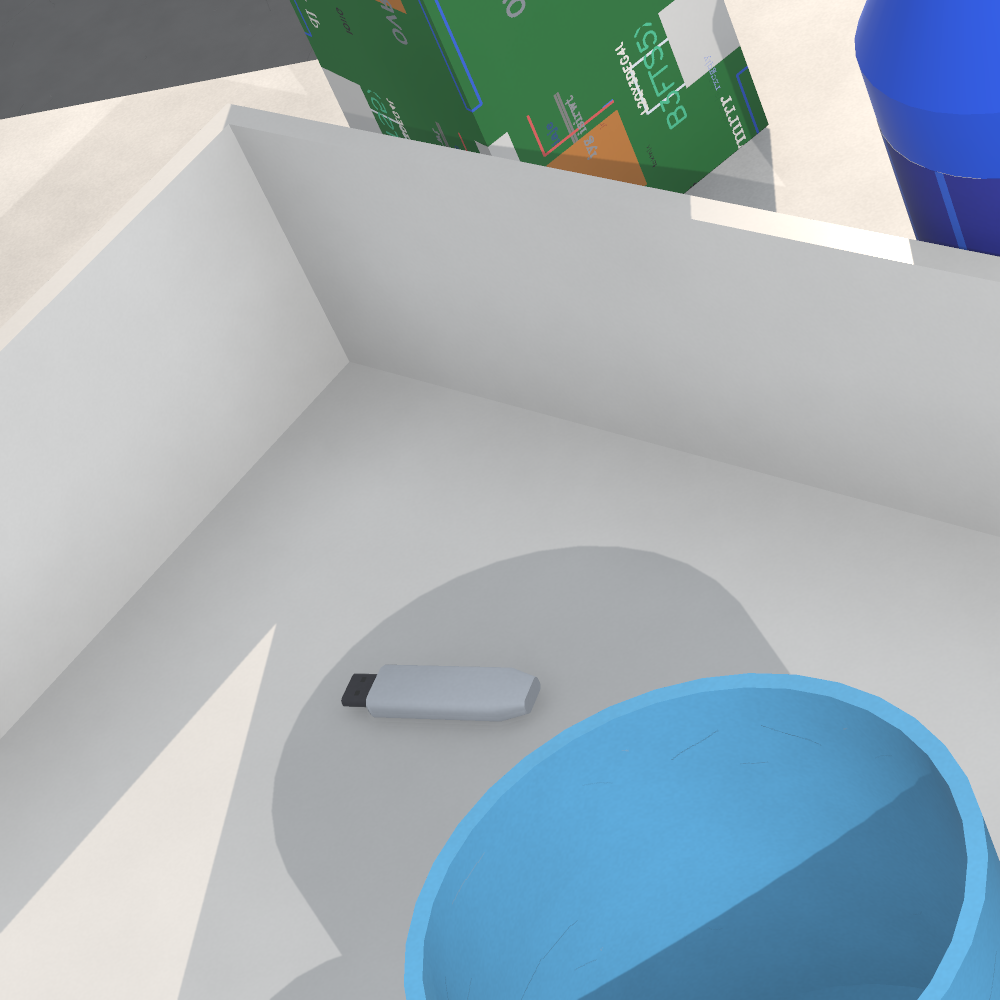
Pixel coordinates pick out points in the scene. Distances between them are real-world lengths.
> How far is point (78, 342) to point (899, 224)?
about 18.6 cm
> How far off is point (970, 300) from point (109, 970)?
about 21.3 cm
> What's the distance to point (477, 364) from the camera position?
about 67.3 cm
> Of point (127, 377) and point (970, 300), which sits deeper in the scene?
point (127, 377)
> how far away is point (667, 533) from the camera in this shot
about 62.7 cm
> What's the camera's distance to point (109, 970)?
about 59.2 cm
